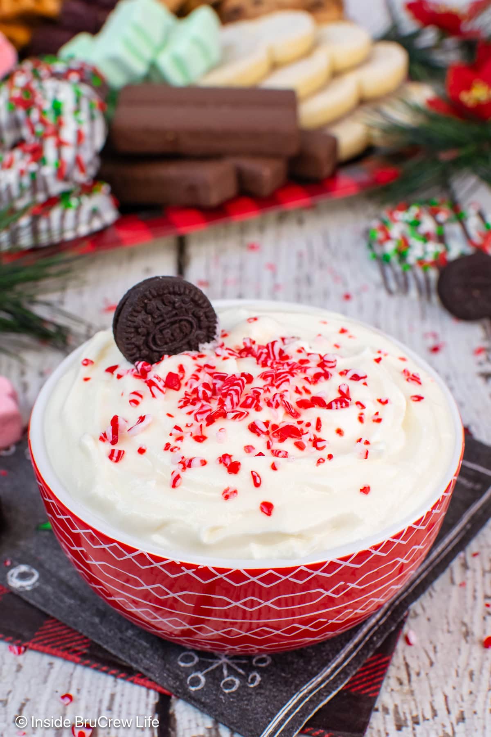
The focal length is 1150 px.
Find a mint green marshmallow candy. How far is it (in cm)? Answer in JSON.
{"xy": [189, 49], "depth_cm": 62.8}
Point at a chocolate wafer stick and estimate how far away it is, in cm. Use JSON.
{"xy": [205, 121], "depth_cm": 58.7}
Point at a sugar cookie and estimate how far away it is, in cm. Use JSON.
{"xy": [302, 73], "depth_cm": 64.8}
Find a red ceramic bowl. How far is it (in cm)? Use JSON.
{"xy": [238, 585], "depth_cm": 34.1}
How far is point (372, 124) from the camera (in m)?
0.65
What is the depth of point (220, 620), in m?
0.35
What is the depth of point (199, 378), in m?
0.38
